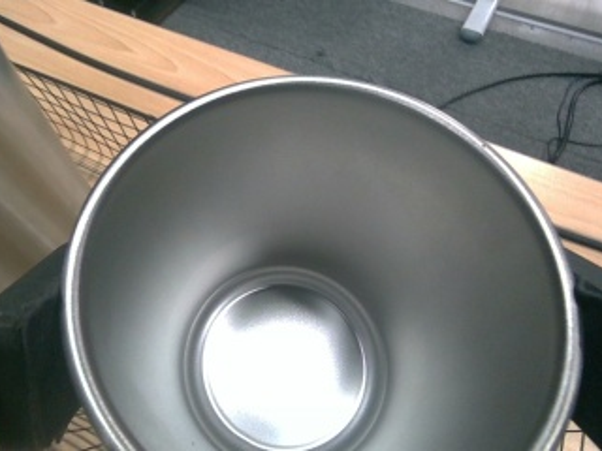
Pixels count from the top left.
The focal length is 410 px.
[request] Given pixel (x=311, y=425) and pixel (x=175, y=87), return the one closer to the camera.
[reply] Pixel (x=311, y=425).
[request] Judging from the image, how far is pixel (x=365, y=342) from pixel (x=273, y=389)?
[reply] About 1.1 inches.
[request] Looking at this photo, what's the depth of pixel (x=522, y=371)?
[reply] About 2.8 inches.
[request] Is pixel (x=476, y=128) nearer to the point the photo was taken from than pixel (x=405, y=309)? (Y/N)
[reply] N.
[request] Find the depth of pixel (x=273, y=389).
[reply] About 4.1 inches.
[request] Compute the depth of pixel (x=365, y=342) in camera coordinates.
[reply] About 4.4 inches.
